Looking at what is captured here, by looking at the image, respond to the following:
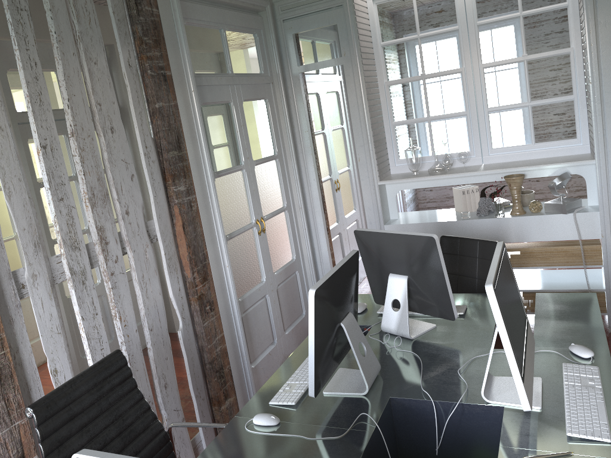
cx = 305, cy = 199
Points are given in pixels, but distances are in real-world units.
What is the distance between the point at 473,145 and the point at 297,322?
1.95m

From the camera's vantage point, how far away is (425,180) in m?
4.13

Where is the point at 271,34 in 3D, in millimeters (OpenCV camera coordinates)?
(-258, -1260, 4042)

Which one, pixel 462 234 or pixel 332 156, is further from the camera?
pixel 332 156

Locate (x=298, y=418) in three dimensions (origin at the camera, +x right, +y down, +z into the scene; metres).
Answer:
(-0.03, 0.80, 1.92)

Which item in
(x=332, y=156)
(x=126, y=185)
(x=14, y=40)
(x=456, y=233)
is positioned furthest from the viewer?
(x=332, y=156)

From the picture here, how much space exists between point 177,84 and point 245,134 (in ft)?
2.60

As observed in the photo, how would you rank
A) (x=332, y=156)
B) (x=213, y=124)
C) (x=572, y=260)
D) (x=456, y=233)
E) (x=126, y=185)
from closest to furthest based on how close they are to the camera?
(x=126, y=185)
(x=213, y=124)
(x=572, y=260)
(x=456, y=233)
(x=332, y=156)

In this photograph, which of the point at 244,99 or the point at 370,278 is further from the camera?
the point at 244,99

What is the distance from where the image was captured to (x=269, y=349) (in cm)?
376

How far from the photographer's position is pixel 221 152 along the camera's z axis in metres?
3.43

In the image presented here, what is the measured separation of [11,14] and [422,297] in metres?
2.11

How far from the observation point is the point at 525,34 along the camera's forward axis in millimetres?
3785

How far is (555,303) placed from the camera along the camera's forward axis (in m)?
2.52

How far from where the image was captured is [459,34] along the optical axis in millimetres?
3964

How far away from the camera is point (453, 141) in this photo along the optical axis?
13.6ft

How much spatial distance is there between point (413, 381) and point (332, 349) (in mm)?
357

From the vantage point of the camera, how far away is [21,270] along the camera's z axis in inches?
82.7

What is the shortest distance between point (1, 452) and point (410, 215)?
10.6 ft

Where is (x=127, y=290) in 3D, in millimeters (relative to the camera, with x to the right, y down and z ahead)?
(-866, 445, 2576)

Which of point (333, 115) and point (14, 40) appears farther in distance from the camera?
point (333, 115)

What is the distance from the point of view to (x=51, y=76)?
5.04m

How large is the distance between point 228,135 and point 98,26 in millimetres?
1157
